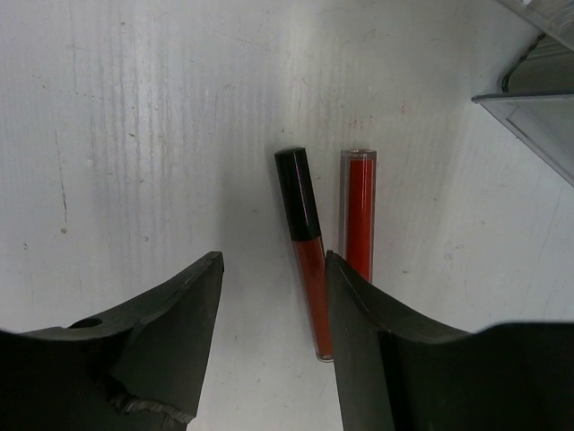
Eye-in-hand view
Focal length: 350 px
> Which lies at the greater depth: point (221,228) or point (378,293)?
Point (221,228).
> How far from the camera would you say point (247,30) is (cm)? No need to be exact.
13 cm.
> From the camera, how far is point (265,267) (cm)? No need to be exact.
17 cm.
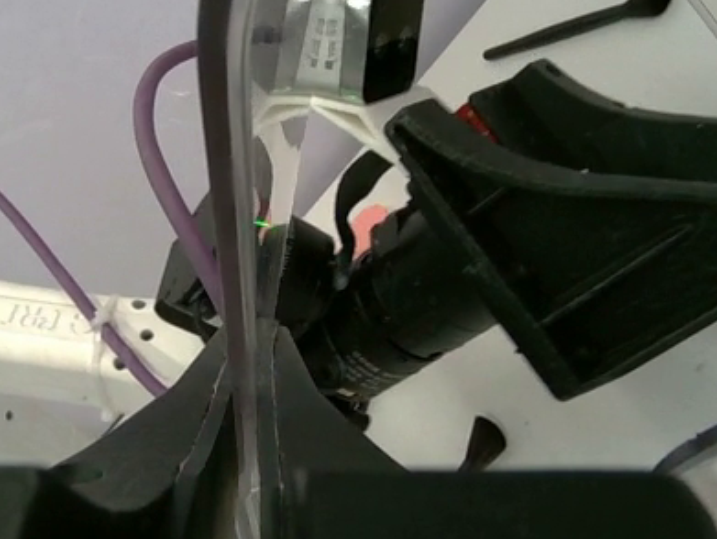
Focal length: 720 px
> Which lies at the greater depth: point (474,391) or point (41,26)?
Point (41,26).
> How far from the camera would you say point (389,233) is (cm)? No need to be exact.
29 cm.
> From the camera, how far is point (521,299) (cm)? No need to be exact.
22 cm.
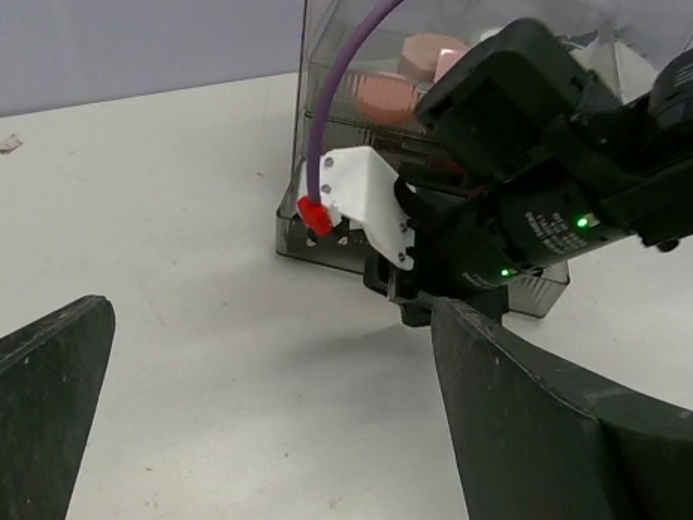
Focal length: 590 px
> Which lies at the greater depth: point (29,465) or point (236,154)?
Point (236,154).
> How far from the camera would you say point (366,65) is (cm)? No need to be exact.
49 cm.
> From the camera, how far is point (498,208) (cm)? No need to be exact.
32 cm.
